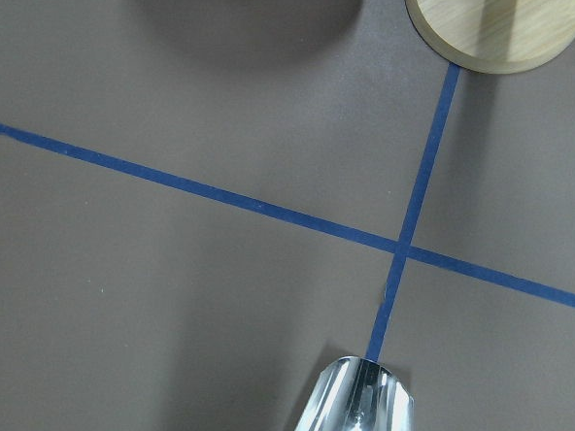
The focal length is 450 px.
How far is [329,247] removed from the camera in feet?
1.174

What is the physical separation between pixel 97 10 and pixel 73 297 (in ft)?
0.802

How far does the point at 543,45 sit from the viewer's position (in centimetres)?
35.2

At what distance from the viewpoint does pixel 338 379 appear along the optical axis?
0.333m

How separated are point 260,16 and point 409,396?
328 millimetres

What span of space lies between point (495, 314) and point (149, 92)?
333mm

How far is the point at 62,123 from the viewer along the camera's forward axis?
378 mm

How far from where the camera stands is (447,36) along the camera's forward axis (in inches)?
14.02

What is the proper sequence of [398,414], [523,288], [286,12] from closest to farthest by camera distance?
[398,414]
[523,288]
[286,12]

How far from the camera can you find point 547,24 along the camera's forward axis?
1.155 feet

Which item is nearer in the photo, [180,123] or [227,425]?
[227,425]

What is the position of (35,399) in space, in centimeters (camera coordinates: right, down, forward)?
(-20.0, 14.7, 35.8)

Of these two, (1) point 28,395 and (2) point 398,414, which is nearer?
(2) point 398,414

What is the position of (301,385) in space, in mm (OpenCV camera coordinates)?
(11, 133, 349)

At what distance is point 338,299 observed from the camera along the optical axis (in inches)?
13.93

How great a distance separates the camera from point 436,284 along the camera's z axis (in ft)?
1.151

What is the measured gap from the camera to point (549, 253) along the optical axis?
1.144 ft

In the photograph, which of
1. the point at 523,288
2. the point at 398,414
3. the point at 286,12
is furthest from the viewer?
the point at 286,12

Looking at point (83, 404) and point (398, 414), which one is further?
point (83, 404)

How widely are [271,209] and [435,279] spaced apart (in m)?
0.141

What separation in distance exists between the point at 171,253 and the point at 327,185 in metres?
0.138

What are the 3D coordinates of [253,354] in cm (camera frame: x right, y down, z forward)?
(-2.6, 11.0, 35.3)

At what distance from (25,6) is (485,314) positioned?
463 mm
